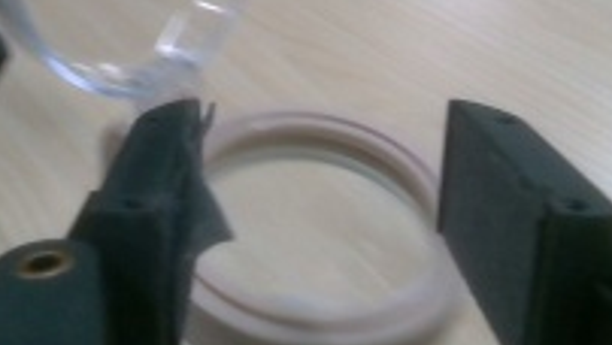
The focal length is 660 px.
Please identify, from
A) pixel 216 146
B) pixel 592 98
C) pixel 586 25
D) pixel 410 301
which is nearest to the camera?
pixel 410 301

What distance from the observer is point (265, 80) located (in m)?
0.356

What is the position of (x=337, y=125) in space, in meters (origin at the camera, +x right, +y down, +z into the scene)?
(0.008, -0.013, 0.180)

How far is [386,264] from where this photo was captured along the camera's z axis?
10.78 inches

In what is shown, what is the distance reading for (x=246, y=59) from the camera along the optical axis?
0.368 m

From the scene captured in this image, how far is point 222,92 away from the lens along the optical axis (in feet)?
1.122

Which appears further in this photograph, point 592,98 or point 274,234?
point 592,98

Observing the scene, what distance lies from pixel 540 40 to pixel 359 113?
0.506 feet

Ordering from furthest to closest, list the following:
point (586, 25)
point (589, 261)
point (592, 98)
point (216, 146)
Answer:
point (586, 25) → point (592, 98) → point (216, 146) → point (589, 261)

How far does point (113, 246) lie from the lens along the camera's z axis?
0.073 m

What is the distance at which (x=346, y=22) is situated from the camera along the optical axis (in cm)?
40.8

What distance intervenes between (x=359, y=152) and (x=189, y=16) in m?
0.239

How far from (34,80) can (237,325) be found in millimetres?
245

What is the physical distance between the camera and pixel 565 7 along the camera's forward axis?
459mm

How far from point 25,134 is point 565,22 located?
34.7 centimetres

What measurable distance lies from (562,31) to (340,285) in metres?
0.268

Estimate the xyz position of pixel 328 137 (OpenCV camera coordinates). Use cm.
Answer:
(0.6, -1.0, 18.2)

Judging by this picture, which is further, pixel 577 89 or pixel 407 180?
pixel 577 89

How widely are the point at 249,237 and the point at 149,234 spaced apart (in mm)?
202

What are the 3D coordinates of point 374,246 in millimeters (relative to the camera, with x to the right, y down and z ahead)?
(28, 30, 279)

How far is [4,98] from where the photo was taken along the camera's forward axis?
12.36 inches

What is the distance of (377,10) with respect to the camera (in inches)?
16.76
